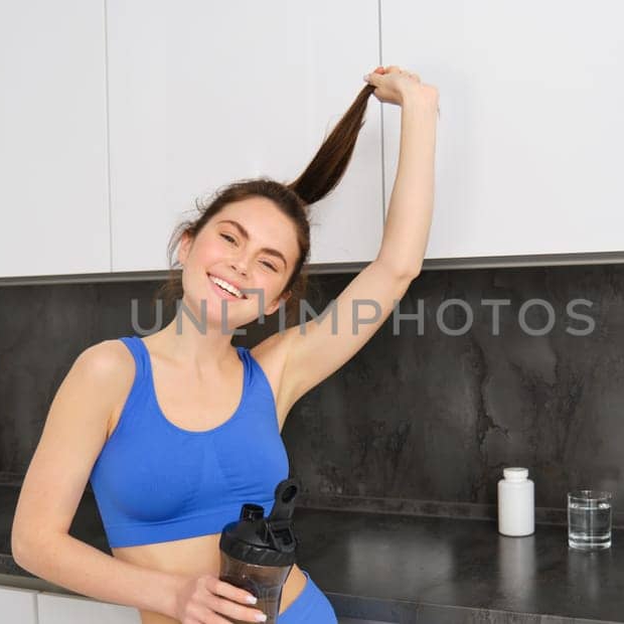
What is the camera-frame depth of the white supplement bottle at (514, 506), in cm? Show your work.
Edges: (516, 466), (516, 537)
Real span across the line of sight: about 12.9 cm
Apparent span = 537 - 466 = 71 px
Focal length: about 1070 px
Distance = focal length * real span / apparent span = 1070 * 12.9 / 71 = 194.4 cm
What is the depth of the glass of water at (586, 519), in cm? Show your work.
Edges: (589, 489), (589, 550)
Real span across the line of sight: about 10.4 cm
Apparent span = 550 - 489 = 61 px
Distance = focal length * real span / apparent span = 1070 * 10.4 / 61 = 182.4 cm
